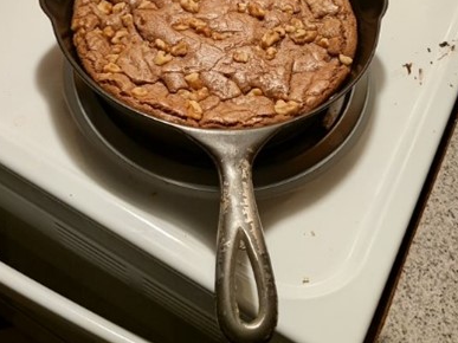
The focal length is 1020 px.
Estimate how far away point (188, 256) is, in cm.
72.3
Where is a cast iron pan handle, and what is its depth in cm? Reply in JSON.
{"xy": [242, 237], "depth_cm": 66.8}
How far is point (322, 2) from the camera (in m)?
0.829
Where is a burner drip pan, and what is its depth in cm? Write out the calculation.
Pixel: (199, 164)
Edge pixels: (83, 134), (341, 148)
Apparent span = sqrt((341 - 83)^2 + (148 - 134)^2) = 258 px
True span: about 19.6 cm
Depth = focal length * true span / apparent span = 1020 * 19.6 / 258 = 77.5 cm
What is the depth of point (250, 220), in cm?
66.9
